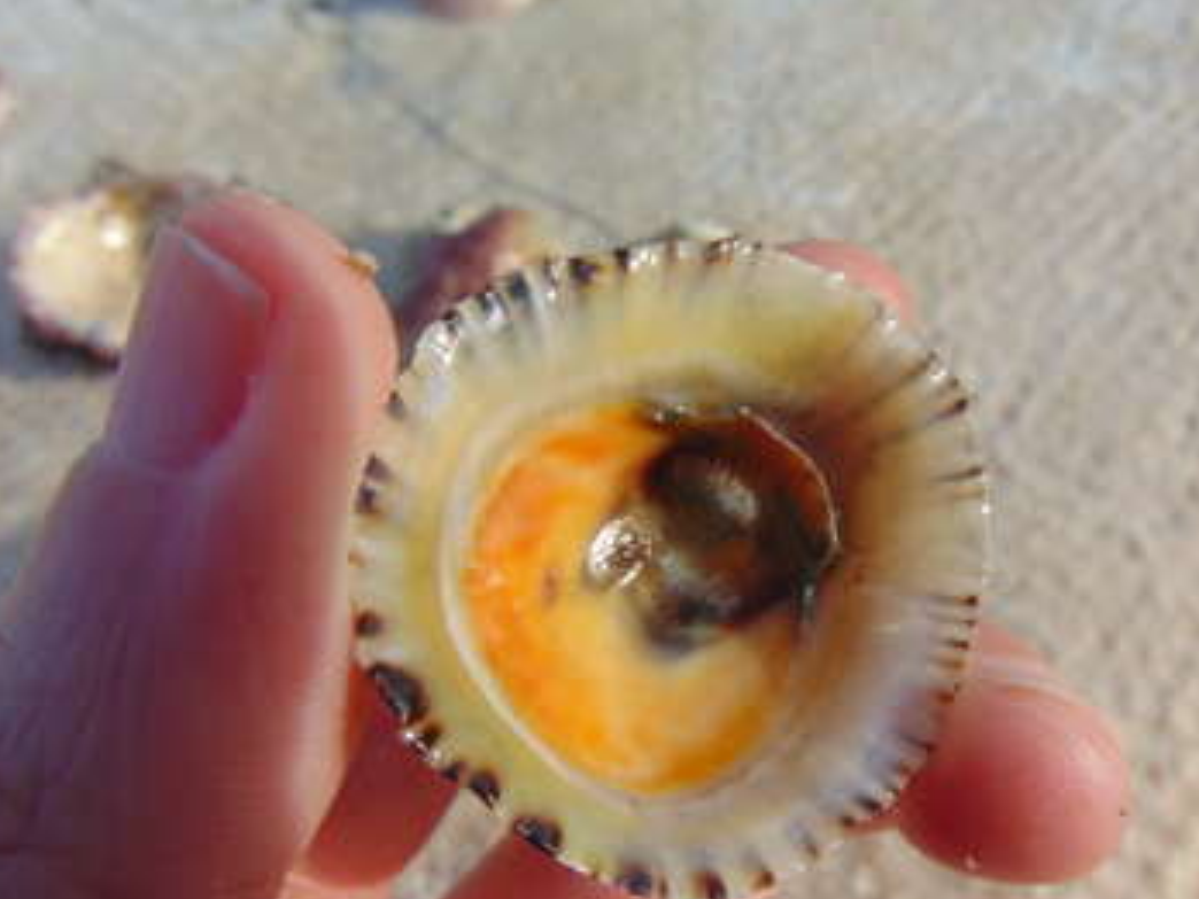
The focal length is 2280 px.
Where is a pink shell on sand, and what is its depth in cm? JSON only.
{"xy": [94, 260], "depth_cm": 26.3}
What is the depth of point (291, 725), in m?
0.148
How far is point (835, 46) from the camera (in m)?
0.294
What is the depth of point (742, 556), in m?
0.165
